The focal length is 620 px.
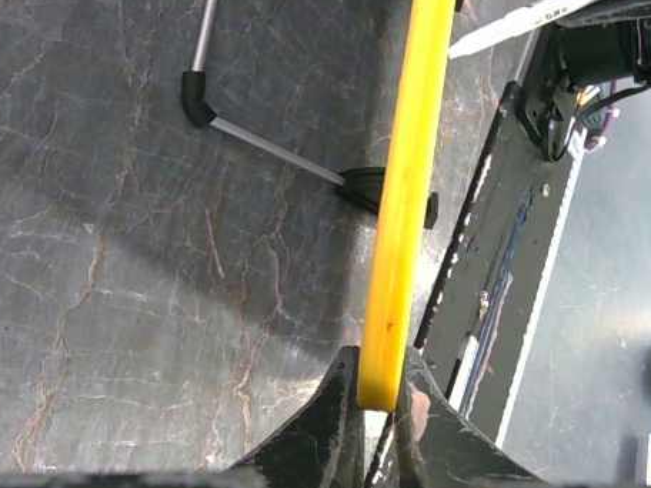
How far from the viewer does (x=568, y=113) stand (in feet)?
1.798

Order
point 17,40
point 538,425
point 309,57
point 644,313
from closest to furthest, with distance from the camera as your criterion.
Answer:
1. point 17,40
2. point 309,57
3. point 538,425
4. point 644,313

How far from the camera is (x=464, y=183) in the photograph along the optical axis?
44.8 cm

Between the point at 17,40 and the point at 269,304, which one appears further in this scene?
the point at 269,304

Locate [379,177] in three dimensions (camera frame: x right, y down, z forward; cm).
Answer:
(3.2, -3.8, 36.1)

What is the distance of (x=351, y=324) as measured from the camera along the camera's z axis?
1.189 ft

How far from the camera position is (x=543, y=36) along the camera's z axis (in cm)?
52.5

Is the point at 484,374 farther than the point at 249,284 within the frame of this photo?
Yes

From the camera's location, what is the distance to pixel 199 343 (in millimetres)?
295

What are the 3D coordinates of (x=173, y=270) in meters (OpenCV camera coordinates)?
(-0.068, 0.012, 0.288)

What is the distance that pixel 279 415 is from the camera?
32.3 cm

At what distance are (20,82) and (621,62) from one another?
44.7 centimetres

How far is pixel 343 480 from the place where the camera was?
7.2cm

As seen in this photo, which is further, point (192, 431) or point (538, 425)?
point (538, 425)

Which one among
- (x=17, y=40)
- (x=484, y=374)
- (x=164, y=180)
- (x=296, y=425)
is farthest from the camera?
(x=484, y=374)

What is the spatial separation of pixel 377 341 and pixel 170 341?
0.206 meters

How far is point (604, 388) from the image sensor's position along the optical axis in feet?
1.954

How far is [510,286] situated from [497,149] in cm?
10.9

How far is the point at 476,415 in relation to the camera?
439mm

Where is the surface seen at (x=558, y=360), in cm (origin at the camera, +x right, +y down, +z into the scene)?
(20.9, 10.4, 53.0)

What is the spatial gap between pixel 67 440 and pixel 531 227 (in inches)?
15.28

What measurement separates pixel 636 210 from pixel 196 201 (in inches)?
21.86

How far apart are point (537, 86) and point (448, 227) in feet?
0.559
